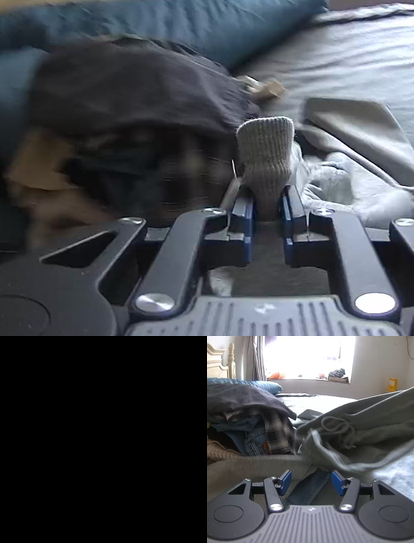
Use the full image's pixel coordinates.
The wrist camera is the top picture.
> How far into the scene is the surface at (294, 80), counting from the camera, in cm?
84.6 centimeters or so.
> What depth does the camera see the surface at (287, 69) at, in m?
That's 0.926 meters.
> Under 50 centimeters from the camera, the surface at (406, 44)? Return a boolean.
False
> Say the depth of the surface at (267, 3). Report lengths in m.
Somewhere near 1.134 meters.
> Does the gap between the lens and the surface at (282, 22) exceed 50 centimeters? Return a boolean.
True
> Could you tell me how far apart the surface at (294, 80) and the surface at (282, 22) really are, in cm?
Looks like 41.3 centimeters.
